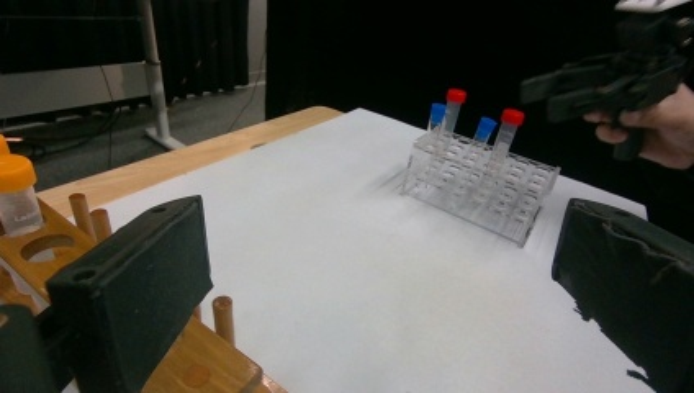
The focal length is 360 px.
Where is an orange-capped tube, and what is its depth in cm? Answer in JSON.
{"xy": [18, 192], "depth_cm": 17.6}
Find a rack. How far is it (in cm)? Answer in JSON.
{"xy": [51, 246], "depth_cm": 18.5}
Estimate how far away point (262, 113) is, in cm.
229.9
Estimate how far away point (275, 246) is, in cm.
33.7
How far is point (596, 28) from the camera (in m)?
0.766
